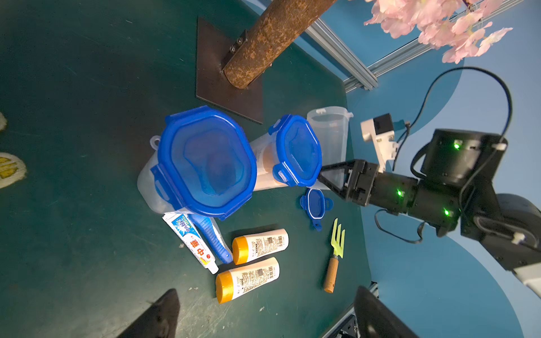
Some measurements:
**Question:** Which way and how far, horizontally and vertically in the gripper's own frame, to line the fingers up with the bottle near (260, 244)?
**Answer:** Left: 10 mm, then down: 149 mm.

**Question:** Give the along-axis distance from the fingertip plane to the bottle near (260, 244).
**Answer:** Roughly 189 mm.

